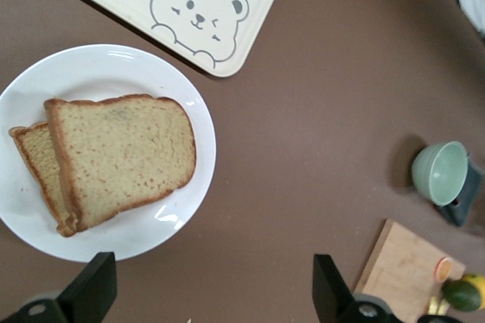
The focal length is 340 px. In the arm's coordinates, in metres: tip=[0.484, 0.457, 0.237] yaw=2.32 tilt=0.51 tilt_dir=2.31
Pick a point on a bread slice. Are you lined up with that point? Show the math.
Bread slice: pixel (125, 149)
Where the gripper would land: (132, 182)
Offset right in the picture ≈ -0.003 m
Offset up in the picture ≈ 0.033 m
Picture right, in the arm's axes = (cos(yaw), sin(yaw)) = (cos(2.32), sin(2.32)) = (-0.681, 0.732)
Picture up, in the arm's axes = (-sin(yaw), cos(yaw)) = (-0.732, -0.681)
Move = offset right × picture right + offset up × picture up = -0.003 × (-0.681, 0.732) + 0.033 × (-0.732, -0.681) = (-0.022, -0.025) m
New position = tip + move = (0.484, 0.457) + (-0.022, -0.025) = (0.462, 0.432) m
Distance to move = √((-0.022)² + (-0.025)²) = 0.033 m
Lined up (within 0.02 m)? 0.033 ≥ 0.02, so no
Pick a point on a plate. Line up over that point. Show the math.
Plate: pixel (98, 72)
Where the gripper would land: (132, 182)
Offset right in the picture ≈ -0.020 m
Offset up in the picture ≈ 0.110 m
Picture right, in the arm's axes = (cos(yaw), sin(yaw)) = (cos(2.32), sin(2.32)) = (-0.681, 0.732)
Picture up, in the arm's axes = (-sin(yaw), cos(yaw)) = (-0.732, -0.681)
Move = offset right × picture right + offset up × picture up = -0.020 × (-0.681, 0.732) + 0.110 × (-0.732, -0.681) = (-0.067, -0.090) m
New position = tip + move = (0.484, 0.457) + (-0.067, -0.090) = (0.417, 0.367) m
Distance to move = √((-0.067)² + (-0.090)²) = 0.112 m
Lined up before the move (within 0.02 m)? 0.112 ≥ 0.02, so no
